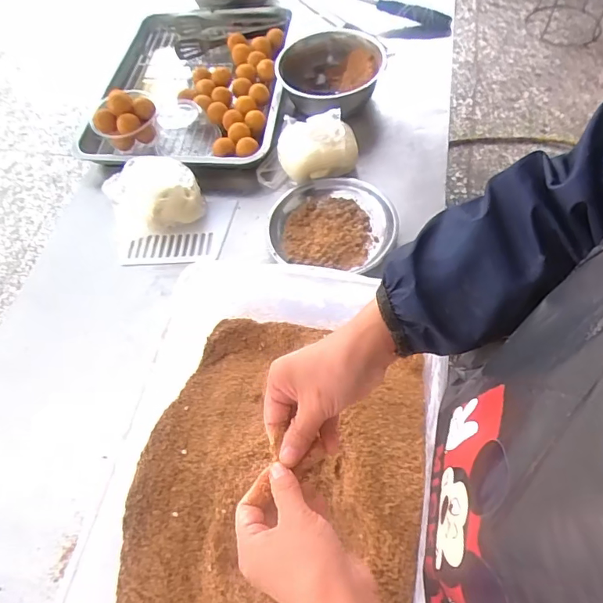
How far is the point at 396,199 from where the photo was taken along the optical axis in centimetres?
72.6

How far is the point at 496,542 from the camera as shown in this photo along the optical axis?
0.212 metres

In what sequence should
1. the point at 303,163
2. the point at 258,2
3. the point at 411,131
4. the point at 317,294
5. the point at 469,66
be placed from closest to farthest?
the point at 317,294, the point at 303,163, the point at 411,131, the point at 258,2, the point at 469,66

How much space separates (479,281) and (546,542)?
0.185 metres

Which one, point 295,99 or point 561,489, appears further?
point 295,99

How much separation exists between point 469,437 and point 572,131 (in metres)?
2.244

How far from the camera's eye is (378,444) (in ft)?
1.384

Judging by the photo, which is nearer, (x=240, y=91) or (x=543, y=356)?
(x=543, y=356)

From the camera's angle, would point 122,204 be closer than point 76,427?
No

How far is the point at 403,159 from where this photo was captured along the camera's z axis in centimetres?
76.9

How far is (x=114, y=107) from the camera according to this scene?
747 millimetres

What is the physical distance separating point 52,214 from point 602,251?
2.119 meters

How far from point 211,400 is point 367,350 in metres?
0.224

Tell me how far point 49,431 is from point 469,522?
53.3 centimetres

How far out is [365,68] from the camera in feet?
2.659

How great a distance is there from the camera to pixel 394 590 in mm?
370

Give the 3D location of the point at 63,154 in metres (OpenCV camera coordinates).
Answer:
(-1.105, -0.683, 2.157)

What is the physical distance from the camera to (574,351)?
0.215 metres

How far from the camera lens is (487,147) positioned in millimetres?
1927

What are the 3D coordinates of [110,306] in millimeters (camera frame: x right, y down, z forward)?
(-276, 8, 670)

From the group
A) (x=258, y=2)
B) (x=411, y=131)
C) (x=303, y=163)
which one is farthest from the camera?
(x=258, y=2)

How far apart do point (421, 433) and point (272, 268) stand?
0.218m

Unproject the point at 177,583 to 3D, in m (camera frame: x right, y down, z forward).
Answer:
(-0.111, 0.253, 0.414)
